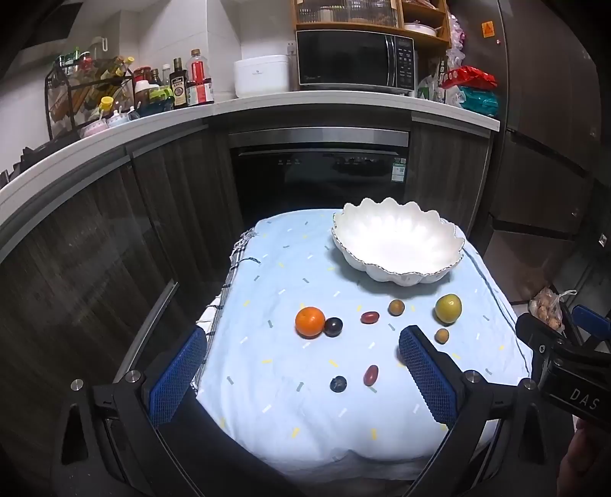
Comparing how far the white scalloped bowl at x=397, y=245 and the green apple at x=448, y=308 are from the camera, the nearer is the green apple.
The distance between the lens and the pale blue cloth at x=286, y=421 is 23.8 centimeters.
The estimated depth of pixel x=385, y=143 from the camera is 63.5 centimeters.
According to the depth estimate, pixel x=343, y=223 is 50.4 centimeters from the camera.
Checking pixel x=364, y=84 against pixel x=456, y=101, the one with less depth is pixel x=456, y=101.
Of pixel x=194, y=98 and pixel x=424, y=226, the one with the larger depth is pixel x=194, y=98.
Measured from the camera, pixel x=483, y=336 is 29.4 centimeters away.
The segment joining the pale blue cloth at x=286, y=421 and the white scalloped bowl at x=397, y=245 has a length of 42.0 centimeters.
